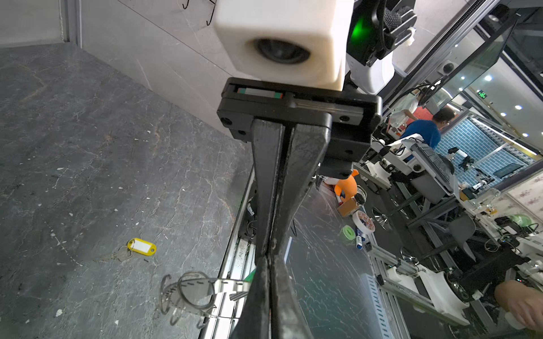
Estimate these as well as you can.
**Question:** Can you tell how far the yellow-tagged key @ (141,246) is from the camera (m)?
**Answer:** 0.355

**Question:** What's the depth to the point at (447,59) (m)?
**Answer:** 0.546

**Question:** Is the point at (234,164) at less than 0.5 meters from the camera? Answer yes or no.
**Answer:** No

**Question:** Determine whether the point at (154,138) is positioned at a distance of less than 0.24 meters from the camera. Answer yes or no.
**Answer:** No

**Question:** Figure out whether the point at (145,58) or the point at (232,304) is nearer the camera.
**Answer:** point at (232,304)

